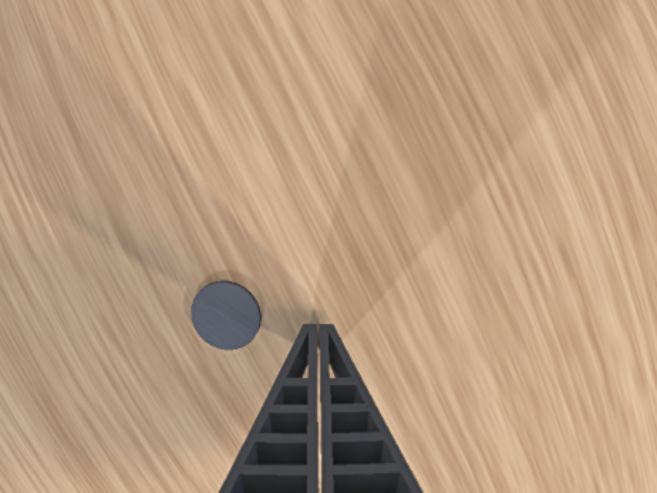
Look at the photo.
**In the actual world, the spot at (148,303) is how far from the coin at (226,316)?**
2.8 cm.

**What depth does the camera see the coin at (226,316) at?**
16.4 cm.

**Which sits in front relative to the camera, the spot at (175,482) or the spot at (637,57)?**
The spot at (637,57).

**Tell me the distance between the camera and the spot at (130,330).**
17.0 cm.

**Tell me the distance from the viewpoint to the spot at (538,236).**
15.5 cm.

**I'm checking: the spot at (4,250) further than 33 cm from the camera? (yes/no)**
No.

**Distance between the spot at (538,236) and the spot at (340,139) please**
6.7 cm.

